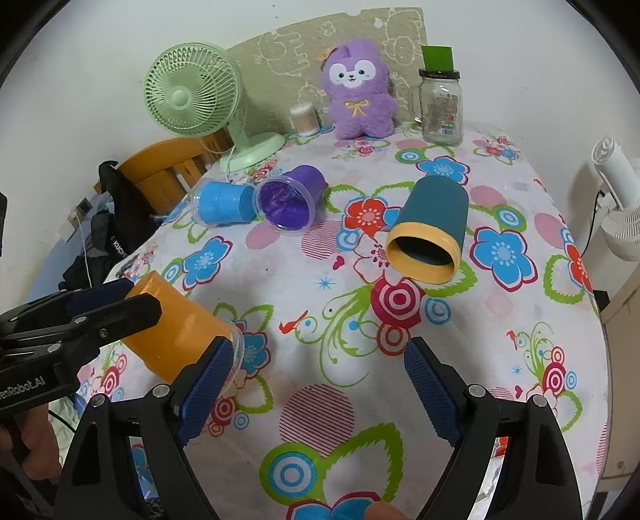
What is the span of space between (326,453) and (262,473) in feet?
0.182

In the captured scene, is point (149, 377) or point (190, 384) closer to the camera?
point (190, 384)

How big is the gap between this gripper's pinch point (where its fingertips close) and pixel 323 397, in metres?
0.073

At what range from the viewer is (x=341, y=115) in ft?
1.323

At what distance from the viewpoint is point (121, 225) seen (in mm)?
729

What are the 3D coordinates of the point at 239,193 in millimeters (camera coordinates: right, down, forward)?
(-106, -108, 307)

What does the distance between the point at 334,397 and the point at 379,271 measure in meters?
0.123

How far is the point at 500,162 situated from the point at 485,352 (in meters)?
0.331

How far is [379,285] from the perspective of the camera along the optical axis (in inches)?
8.71

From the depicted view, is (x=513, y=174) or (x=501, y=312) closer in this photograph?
(x=501, y=312)

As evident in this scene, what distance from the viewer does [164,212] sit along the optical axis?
0.901 metres

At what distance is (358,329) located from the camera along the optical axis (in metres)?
0.201

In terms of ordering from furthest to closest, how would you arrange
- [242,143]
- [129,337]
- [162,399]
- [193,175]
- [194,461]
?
[193,175] → [242,143] → [194,461] → [129,337] → [162,399]

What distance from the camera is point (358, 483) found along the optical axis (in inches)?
4.88

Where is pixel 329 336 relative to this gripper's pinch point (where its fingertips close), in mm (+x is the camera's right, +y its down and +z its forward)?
(8, 17, 75)

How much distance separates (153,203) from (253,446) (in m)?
1.067

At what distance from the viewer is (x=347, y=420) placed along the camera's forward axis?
157 mm

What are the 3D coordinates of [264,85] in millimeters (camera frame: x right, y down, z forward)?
(-130, -460, 460)

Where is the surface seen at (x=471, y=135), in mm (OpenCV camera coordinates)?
(306, -277, 365)

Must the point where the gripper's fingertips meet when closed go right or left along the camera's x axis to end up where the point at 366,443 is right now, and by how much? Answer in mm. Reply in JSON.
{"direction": "right", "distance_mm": 33}

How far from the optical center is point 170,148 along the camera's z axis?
61.9cm

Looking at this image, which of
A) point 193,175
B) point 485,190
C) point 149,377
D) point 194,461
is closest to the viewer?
point 194,461

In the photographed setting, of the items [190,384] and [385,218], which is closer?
[190,384]

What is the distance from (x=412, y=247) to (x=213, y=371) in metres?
0.205

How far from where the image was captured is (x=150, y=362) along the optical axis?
12.8 centimetres

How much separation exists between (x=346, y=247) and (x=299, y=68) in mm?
468

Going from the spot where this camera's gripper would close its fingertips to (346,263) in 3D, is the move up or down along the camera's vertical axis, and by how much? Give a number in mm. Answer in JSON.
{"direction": "up", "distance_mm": 47}
